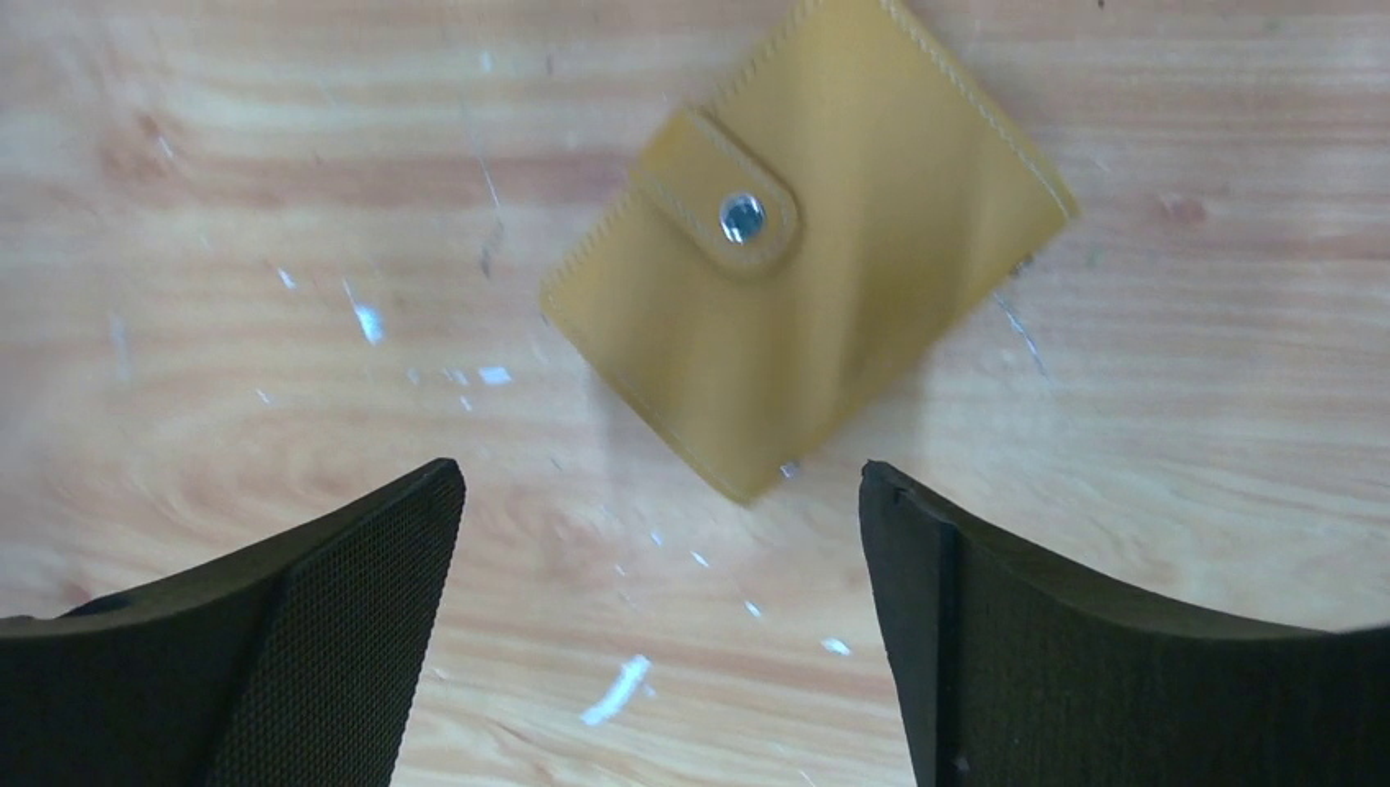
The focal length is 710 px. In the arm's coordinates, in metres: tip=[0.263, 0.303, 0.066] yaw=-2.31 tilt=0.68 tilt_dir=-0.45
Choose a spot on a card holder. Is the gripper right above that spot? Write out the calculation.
Card holder: pixel (812, 246)
Going straight down, the gripper lands at: (689, 445)
Error right in the image: about 0.028 m
Error up in the image: about 0.049 m
Image right, in the arm's axes = (cos(yaw), sin(yaw)) = (cos(-2.31), sin(-2.31)) = (-0.674, -0.739)
Image up, in the arm's axes = (-sin(yaw), cos(yaw)) = (0.739, -0.674)
Move = error right * image right + error up * image up = 0.028 * (-0.674, -0.739) + 0.049 * (0.739, -0.674) = (0.017, -0.054) m
Target = tip + move = (0.263, 0.303) + (0.017, -0.054) = (0.280, 0.249) m
Length of the move = sqrt(0.017^2 + (-0.054)^2) = 0.057 m
Lined up (within 0.02 m)? 0.057 >= 0.02, so no
